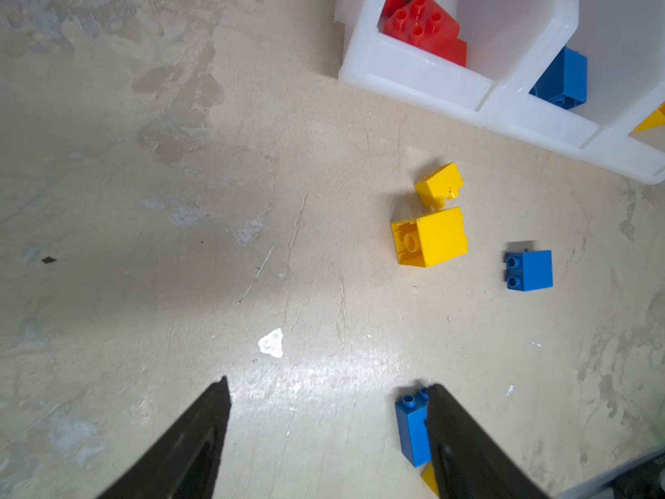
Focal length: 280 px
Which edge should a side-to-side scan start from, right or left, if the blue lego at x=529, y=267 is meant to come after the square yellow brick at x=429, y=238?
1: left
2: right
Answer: 1
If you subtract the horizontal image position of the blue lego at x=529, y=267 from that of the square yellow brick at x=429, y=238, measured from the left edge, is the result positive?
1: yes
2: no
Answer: 2
